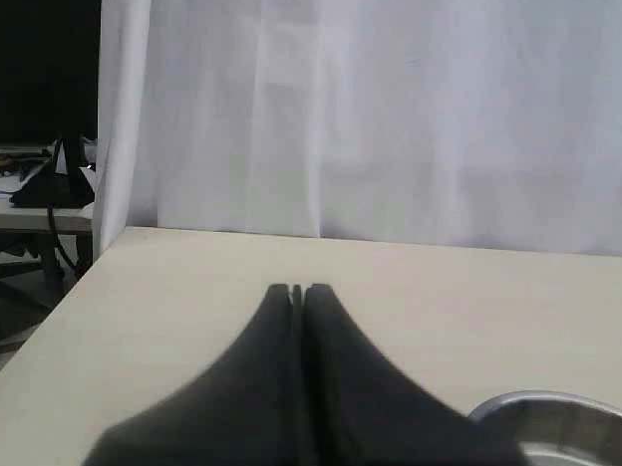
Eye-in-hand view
Looking at this photo, what's the depth of the spot at pixel [597, 288]? Answer in inches.

24.6 inches

For this image, determine the depth of the spot at pixel [82, 239]. Answer in inches.

32.4 inches

Which is closer: the spot at pixel [377, 41], the spot at pixel [17, 96]?

the spot at pixel [377, 41]

Report the depth value at the spot at pixel [434, 360]. Answer in inches.

18.7 inches

From the spot at pixel [82, 239], how far is the spot at pixel [377, 41]? Answer in inches.

22.4 inches

